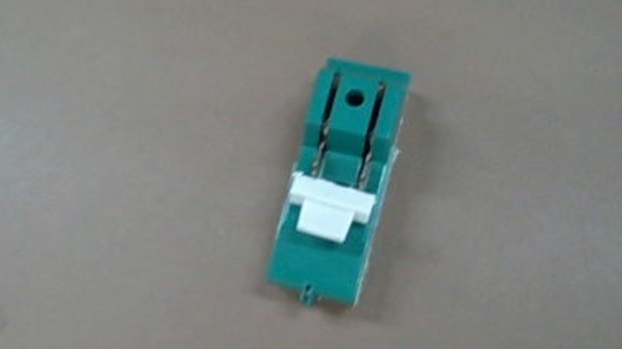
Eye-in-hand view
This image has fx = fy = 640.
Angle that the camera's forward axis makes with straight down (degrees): 17°
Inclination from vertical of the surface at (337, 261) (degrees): 88°
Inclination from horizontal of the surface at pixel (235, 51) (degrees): 0°
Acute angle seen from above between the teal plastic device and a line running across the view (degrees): 74°
